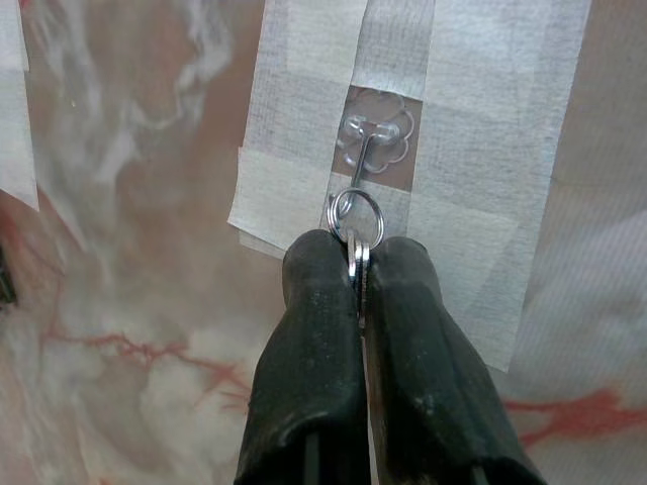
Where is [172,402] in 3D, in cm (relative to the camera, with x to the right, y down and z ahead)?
(-6.6, 6.9, 17.7)

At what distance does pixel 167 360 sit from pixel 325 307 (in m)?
0.12

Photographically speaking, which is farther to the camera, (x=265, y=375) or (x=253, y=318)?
(x=253, y=318)

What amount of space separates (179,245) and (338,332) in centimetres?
10.3

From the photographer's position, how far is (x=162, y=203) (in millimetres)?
150

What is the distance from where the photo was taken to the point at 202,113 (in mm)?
133

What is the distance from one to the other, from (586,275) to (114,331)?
0.18 metres

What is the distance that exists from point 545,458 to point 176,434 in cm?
14.7

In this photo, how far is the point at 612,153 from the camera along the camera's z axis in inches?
3.45

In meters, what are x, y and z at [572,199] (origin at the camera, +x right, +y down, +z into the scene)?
(0.056, -0.010, 0.093)

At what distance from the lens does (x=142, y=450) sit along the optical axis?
7.71 inches

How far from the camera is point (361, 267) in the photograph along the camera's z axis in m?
0.11

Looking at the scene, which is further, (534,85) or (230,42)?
(230,42)

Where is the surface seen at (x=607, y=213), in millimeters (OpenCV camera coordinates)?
(62, -6, 90)

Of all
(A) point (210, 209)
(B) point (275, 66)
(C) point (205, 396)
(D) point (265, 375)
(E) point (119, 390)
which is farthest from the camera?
(E) point (119, 390)

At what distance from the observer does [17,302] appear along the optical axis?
215mm

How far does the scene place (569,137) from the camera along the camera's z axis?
0.09 m

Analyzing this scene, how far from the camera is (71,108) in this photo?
0.525 feet

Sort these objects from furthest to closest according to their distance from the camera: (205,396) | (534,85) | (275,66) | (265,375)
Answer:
(205,396) > (275,66) > (534,85) > (265,375)

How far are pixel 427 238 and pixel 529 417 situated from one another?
5.5 centimetres

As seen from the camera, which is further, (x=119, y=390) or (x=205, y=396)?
(x=119, y=390)

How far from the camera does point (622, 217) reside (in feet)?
0.29

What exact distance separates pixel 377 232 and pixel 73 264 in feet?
0.48
